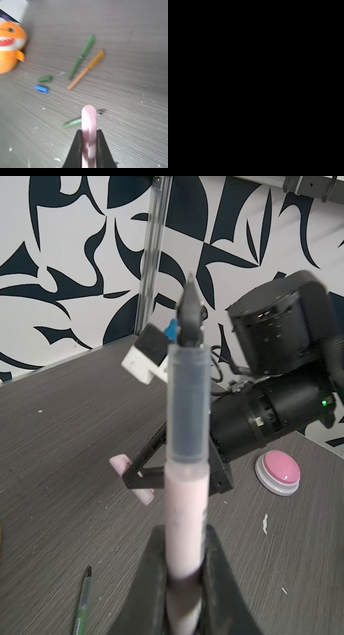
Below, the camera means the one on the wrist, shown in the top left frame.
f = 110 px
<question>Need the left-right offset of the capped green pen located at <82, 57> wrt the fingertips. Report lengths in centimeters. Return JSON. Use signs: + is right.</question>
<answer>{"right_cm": -1.7}</answer>
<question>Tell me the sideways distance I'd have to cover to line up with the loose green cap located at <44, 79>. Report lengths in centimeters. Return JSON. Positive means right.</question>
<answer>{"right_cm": -14.5}</answer>
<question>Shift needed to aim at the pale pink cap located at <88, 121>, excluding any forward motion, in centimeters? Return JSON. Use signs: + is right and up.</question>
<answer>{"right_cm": 0.1, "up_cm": 2.0}</answer>
